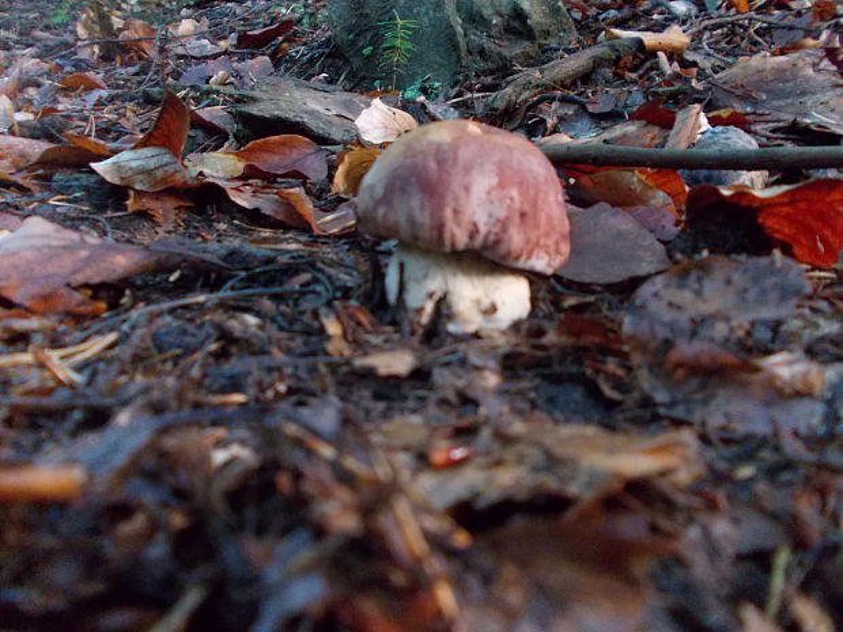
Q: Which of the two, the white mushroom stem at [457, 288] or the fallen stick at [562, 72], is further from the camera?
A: The fallen stick.
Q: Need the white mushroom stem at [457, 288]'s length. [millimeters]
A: 51 mm.
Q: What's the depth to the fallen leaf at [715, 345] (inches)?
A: 9 in.
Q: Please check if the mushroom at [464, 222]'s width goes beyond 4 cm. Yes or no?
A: Yes.
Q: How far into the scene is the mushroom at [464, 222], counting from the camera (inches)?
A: 10 in.
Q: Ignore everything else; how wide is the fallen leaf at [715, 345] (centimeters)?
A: 6 cm.
